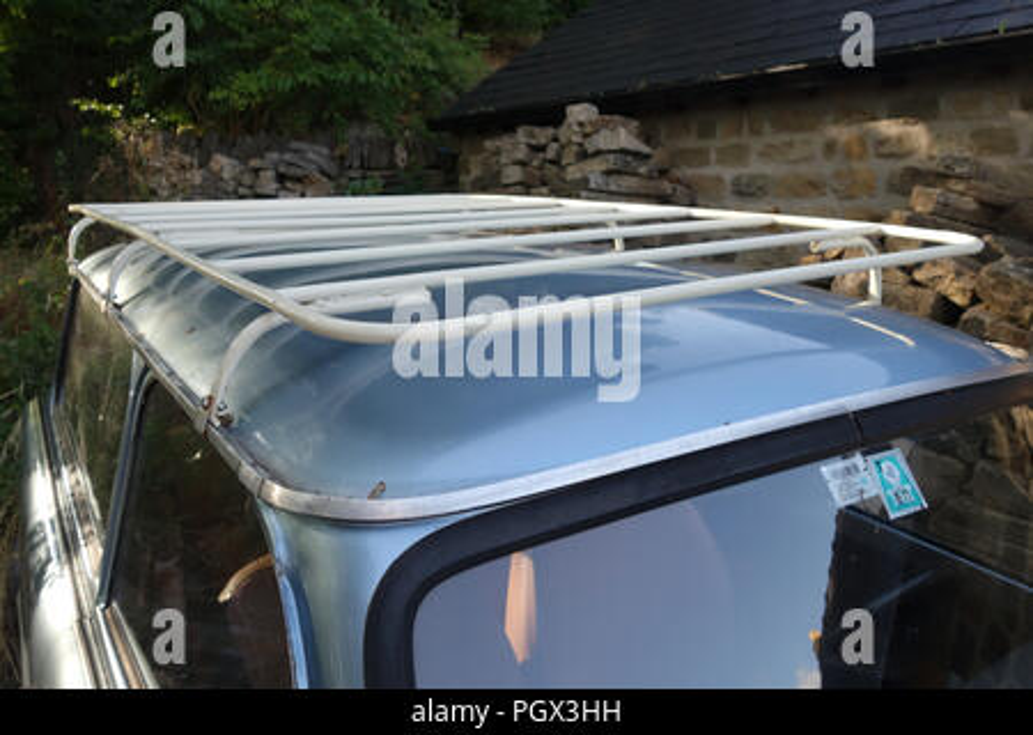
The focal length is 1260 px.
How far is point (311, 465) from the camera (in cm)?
108.2
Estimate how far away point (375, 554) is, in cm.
101.2
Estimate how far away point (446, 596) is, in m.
1.04
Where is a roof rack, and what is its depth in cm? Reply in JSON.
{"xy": [462, 230], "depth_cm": 169.8}
